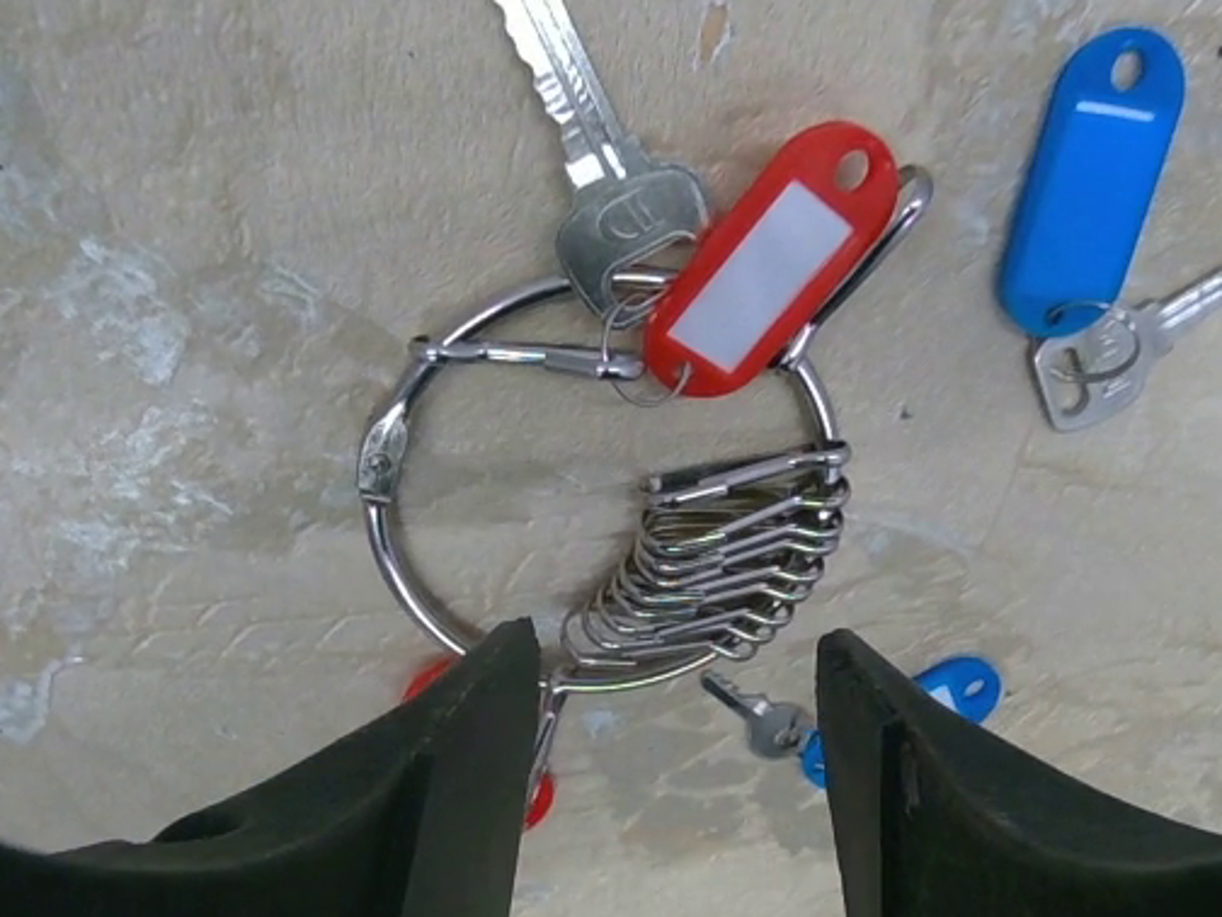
Question: Measured against the blue tag at 1101,151, does the silver key at 638,202 sit left or right in the frame?
Answer: Left

Question: Toward the red tag at 818,207: must the blue tag at 1101,151 shift left or right in the frame?
Answer: Left

